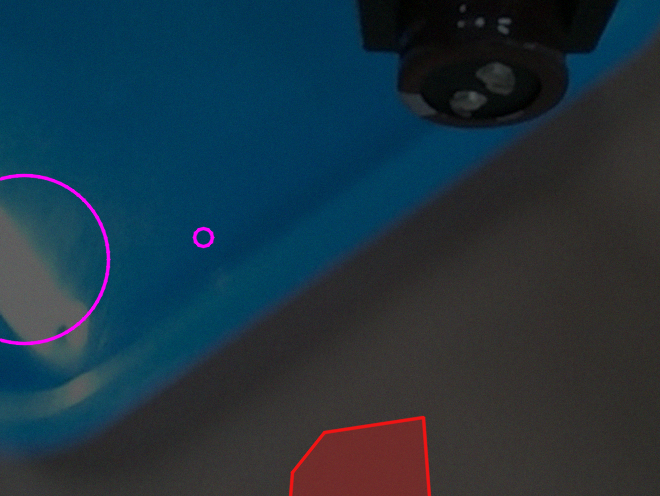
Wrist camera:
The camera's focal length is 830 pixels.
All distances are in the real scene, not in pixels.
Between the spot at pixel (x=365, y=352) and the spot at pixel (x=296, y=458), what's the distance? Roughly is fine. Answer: approximately 4 cm
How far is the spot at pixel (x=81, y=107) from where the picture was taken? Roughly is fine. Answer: approximately 27 cm
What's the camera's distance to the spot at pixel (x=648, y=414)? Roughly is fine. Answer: approximately 25 cm
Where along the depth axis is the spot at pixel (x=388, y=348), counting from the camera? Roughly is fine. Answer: approximately 26 cm
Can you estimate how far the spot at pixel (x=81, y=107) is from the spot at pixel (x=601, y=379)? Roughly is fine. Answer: approximately 19 cm
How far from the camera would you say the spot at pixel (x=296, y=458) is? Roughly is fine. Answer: approximately 25 cm
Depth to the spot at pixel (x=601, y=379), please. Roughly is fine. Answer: approximately 25 cm
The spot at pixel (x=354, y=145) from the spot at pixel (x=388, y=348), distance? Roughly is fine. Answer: approximately 7 cm
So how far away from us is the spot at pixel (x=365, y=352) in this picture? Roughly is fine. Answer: approximately 25 cm
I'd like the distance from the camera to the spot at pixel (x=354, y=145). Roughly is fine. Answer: approximately 27 cm
